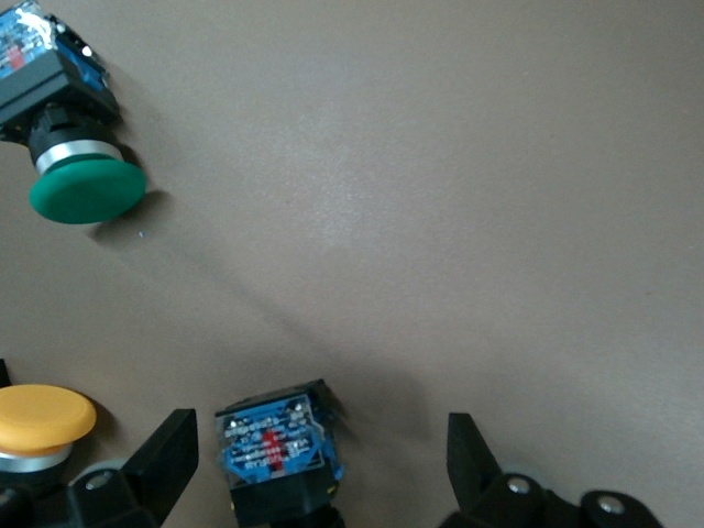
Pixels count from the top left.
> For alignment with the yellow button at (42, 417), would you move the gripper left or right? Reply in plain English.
Relative to the end effector, the yellow button at (42, 417) falls on the left.
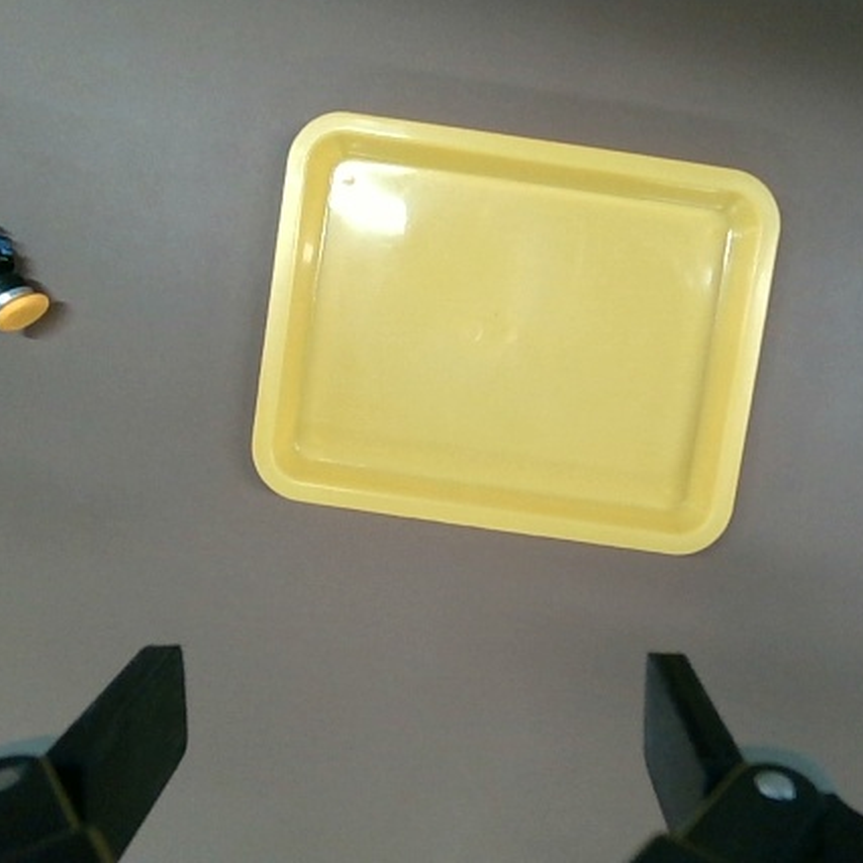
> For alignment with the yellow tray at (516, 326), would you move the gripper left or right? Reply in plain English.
Relative to the end effector, the yellow tray at (516, 326) falls on the right.
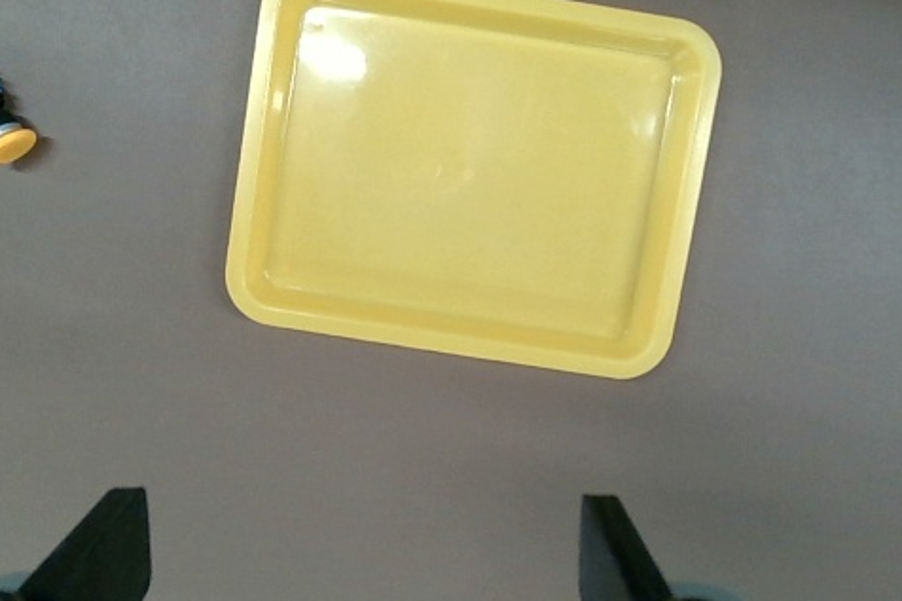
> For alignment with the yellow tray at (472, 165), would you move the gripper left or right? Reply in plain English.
Relative to the end effector, the yellow tray at (472, 165) falls on the right.
